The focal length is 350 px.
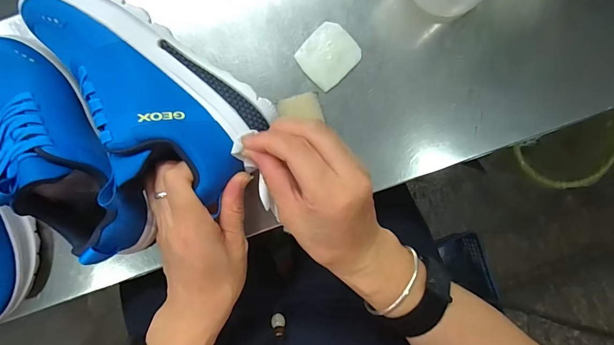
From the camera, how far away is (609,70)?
335 mm

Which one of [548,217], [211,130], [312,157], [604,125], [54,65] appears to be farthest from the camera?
[548,217]

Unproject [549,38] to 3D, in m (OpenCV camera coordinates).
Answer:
(0.231, -0.128, 0.334)

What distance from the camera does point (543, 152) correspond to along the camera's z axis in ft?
3.14

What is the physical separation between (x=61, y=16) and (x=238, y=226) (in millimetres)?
195

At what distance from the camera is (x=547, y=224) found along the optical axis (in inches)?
44.24

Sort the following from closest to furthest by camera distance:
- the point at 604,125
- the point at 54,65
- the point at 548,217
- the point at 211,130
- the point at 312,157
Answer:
the point at 312,157 < the point at 211,130 < the point at 54,65 < the point at 604,125 < the point at 548,217

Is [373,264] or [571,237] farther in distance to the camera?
[571,237]

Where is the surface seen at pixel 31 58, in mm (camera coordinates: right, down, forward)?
(-226, -94, 288)

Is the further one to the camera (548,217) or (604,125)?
(548,217)

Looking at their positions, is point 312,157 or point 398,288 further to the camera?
point 398,288

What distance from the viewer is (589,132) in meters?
0.88

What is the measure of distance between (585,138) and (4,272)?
1148 millimetres

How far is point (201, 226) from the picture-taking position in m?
0.24

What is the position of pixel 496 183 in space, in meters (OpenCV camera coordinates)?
(0.557, 0.032, 1.029)

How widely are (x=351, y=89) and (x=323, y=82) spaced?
0.090 ft

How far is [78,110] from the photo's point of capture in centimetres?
27.8

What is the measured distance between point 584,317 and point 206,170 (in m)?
1.43

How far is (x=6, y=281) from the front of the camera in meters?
0.32

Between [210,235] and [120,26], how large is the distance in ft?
0.52

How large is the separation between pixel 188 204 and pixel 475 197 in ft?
3.29

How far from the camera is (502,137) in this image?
0.34 meters

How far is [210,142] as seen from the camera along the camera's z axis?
252mm
